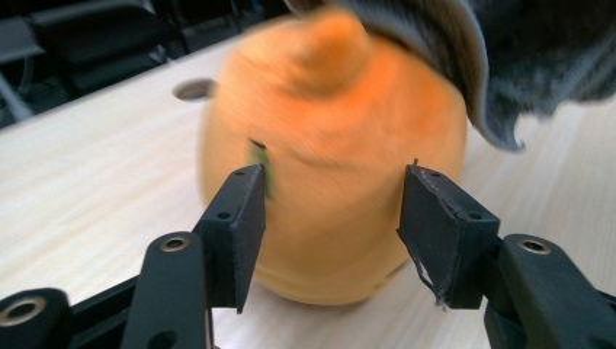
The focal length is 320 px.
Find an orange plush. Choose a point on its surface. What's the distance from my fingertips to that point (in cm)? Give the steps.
Where the fingertips would meet: pixel (335, 195), depth: about 11.4 cm
Orange plush: pixel (331, 106), depth: about 11.9 cm
Ahead = object depth - fingertip depth = 11.9 - 11.4 = 0.5 cm
Right of the fingertips: about -0.1 cm
Down from the fingertips: about -3.3 cm
Straight-line distance = sqrt(ahead^2 + right^2 + down^2) = sqrt(0.5^2 + (-0.1)^2 + (-3.3)^2) = 3.3 cm
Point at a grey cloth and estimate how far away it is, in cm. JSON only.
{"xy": [522, 53], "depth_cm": 14.2}
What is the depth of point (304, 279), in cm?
12.4
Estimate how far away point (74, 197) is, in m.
0.227
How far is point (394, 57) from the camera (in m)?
0.129
